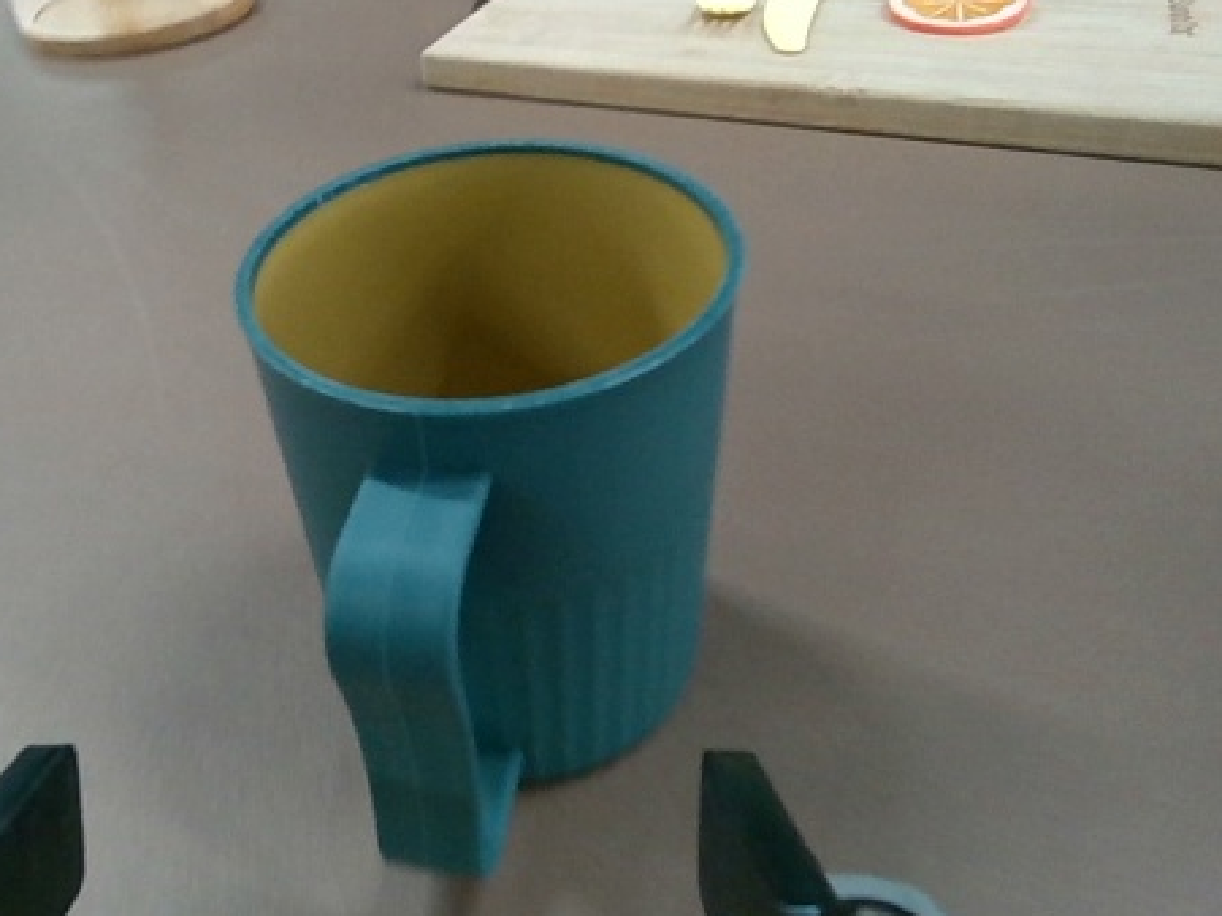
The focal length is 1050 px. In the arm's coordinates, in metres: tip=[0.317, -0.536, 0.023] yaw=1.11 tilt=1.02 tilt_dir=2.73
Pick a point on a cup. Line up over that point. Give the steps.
Cup: pixel (486, 326)
Spot straight below the gripper: (389, 810)
Gap right in the image ≈ 0.021 m
Gap up in the image ≈ 0.091 m
Image right, in the arm's axes = (cos(yaw), sin(yaw)) = (cos(1.11), sin(1.11)) = (0.445, 0.896)
Image up, in the arm's axes = (-sin(yaw), cos(yaw)) = (-0.896, 0.445)
Move = gap right × image right + gap up × image up = 0.021 × (0.445, 0.896) + 0.091 × (-0.896, 0.445) = (-0.072, 0.059) m
Target = tip + move = (0.317, -0.536) + (-0.072, 0.059) = (0.245, -0.477) m
Distance to move = √((-0.072)² + 0.059²) = 0.093 m
Lined up before the move (within 0.02 m)? 0.093 ≥ 0.02, so no
